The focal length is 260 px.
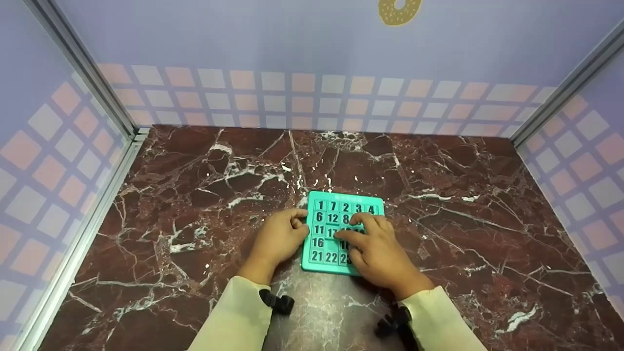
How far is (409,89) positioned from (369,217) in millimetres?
387

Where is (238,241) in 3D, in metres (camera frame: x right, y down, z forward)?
(-0.168, 0.135, 0.566)

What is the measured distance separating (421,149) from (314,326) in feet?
1.863

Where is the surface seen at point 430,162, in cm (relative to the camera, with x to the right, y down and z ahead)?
(33.7, -5.1, 74.3)

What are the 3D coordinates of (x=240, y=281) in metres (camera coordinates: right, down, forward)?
(-0.125, 0.170, 0.429)

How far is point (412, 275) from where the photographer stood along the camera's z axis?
46.8cm

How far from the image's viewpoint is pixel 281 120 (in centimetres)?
76.6

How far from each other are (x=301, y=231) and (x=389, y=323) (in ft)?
0.747

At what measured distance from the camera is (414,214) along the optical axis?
2.092 ft

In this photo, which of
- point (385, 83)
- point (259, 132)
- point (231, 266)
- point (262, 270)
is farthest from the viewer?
point (259, 132)

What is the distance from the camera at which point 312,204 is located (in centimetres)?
62.1

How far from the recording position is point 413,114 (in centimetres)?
76.4

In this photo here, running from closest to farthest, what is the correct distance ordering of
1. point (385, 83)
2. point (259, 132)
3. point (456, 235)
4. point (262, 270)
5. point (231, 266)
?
point (262, 270) → point (231, 266) → point (456, 235) → point (385, 83) → point (259, 132)

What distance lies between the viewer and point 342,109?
2.423ft

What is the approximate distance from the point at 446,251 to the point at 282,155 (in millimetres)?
476

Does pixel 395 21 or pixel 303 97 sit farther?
pixel 303 97

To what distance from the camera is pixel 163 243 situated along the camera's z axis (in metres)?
0.548

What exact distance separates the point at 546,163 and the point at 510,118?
16.6 centimetres

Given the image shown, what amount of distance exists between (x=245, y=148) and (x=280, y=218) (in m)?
0.292

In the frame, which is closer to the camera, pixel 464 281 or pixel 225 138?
pixel 464 281

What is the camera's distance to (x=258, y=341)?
0.423 meters

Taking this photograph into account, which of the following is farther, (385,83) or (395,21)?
(385,83)

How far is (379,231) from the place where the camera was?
513mm
